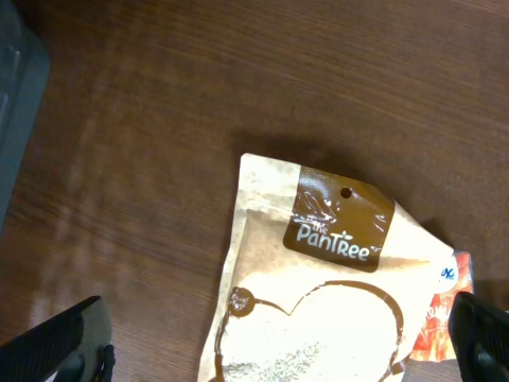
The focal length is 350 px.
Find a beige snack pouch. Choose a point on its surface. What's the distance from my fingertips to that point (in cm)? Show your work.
Where the fingertips would meet: pixel (278, 314), depth ≈ 9.5 cm
Beige snack pouch: pixel (334, 263), depth ≈ 24.6 cm
Forward = object depth − fingertip depth = 24.6 − 9.5 = 15.1 cm
Right of the fingertips ≈ 3.8 cm
Down from the fingertips ≈ 1.7 cm
Total distance = √(forward² + right² + down²) = √(15.1² + 3.8² + 1.7²) = 15.7 cm
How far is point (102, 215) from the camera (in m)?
0.276
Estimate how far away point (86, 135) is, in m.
0.278
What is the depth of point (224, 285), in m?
0.267
